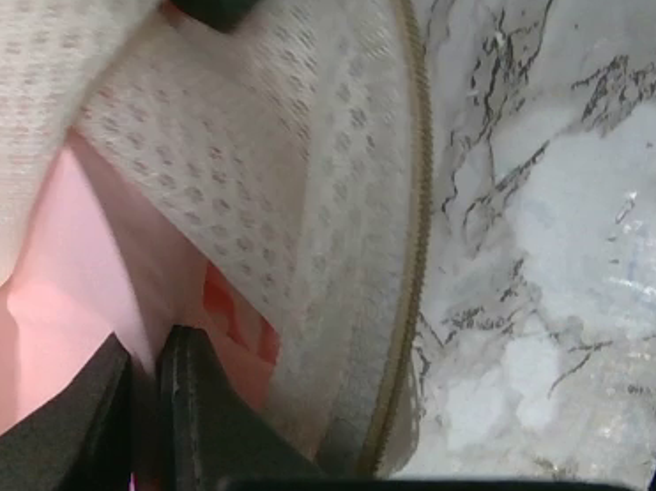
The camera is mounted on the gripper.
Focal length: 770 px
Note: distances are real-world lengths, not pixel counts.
| spatial distance the spot at pixel (138, 385) to the spot at pixel (363, 461) | 2 inches |
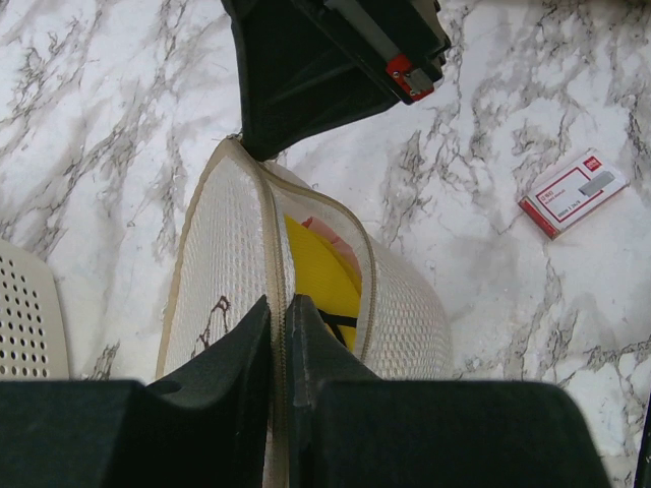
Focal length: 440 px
| spatial distance the spot at pixel (332, 55) to the spot at pixel (52, 100) | 16 inches |
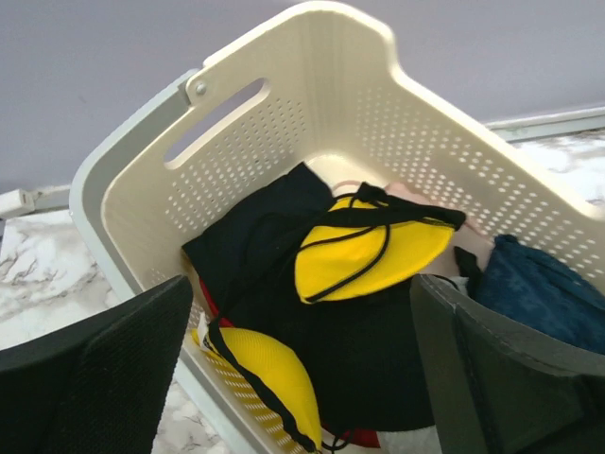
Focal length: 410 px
| spatial distance the spot at pixel (401, 98) to the spot at pixel (170, 414) | 14 inches |
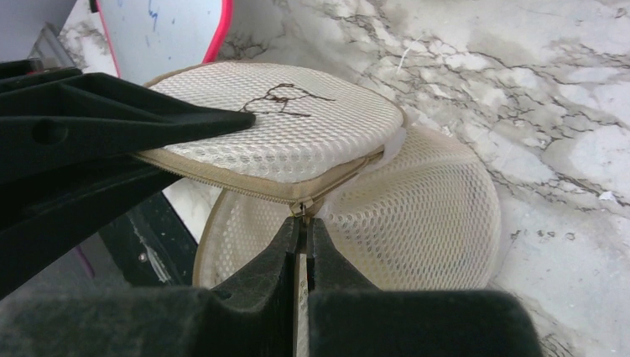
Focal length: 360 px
| spatial distance the spot at pixel (318, 204) to the spot at pixel (212, 35) | 6 inches |
